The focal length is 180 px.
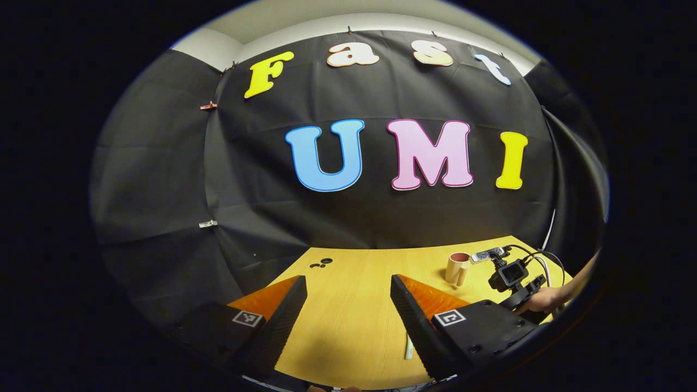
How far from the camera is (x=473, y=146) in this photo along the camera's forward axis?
575mm

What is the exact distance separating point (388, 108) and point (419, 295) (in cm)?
72.5

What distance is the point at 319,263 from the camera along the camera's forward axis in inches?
27.21

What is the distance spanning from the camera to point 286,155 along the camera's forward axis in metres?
0.704

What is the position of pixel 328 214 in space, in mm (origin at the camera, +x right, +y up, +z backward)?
(-86, -75, -760)

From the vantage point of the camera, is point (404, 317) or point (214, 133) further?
point (214, 133)

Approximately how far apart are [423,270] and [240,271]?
32.03 inches

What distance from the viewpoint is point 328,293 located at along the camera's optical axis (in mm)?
482

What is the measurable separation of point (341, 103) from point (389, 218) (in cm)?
59.7

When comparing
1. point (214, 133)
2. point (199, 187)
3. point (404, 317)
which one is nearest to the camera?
point (404, 317)

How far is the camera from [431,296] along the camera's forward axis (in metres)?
0.094

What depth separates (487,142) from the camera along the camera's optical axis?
549 mm

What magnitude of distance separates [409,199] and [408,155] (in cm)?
20.2

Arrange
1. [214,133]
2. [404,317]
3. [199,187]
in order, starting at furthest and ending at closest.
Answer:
[214,133] → [199,187] → [404,317]

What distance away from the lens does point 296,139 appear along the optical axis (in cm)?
68.5

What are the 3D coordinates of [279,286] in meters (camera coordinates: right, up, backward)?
(-0.056, -0.080, -0.118)

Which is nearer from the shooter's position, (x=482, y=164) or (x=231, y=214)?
(x=482, y=164)

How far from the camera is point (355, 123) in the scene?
2.099 feet

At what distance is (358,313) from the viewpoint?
0.382 metres

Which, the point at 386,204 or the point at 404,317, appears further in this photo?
the point at 386,204

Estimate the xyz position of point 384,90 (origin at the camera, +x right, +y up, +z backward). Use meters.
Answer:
(0.154, 0.531, -0.597)

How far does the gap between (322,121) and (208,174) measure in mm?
598

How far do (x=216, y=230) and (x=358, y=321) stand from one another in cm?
71.3
